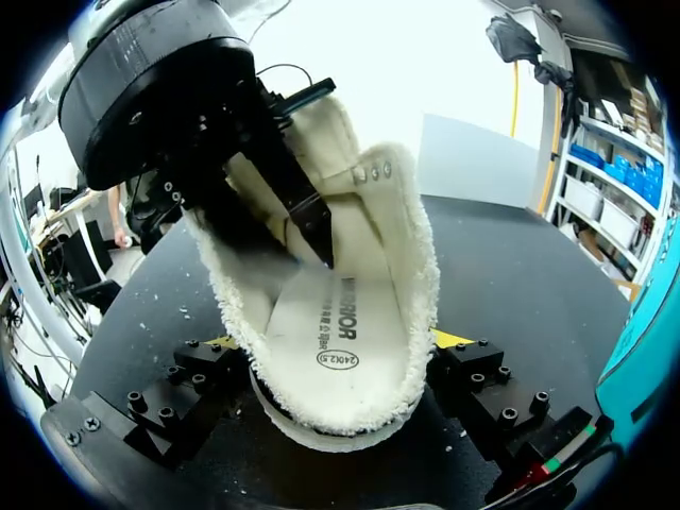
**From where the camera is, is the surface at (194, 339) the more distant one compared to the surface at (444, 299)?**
nope

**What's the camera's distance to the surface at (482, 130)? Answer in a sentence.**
The z-distance from the camera to the surface at (482, 130) is 11.2 inches.

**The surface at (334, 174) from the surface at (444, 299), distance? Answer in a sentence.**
The straight-line distance between the surface at (334, 174) and the surface at (444, 299) is 4.6 inches.

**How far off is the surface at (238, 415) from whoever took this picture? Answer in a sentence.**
The surface at (238, 415) is at a depth of 3.1 inches.

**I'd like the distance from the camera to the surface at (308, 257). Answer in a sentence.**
Along the camera's viewing axis, the surface at (308, 257) is 5.8 inches out.

